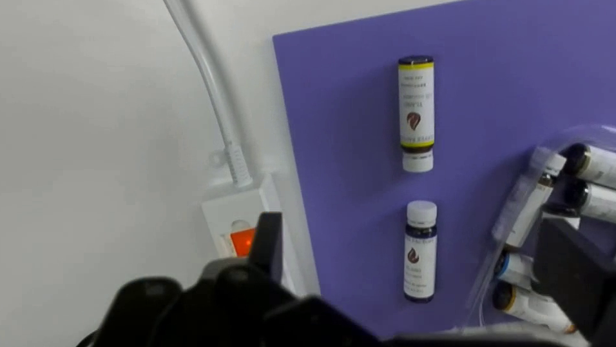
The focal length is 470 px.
i need the depth for the spot at (285, 280)
Use m. A rough figure will do. Reply in plain English.
It's 0.34 m away.

The spot at (301, 235) vs the spot at (521, 204): is the first one farther from the camera? Write 1 for yes and 0 for no.
1

Between the spot at (493, 136) and the spot at (22, 310), which is further from where the shot was taken? Reply in plain English.
The farther one is the spot at (22, 310).

i need the depth for the spot at (408, 309)
Use m. A rough figure will do. Reply in plain English.
The depth is 0.40 m.

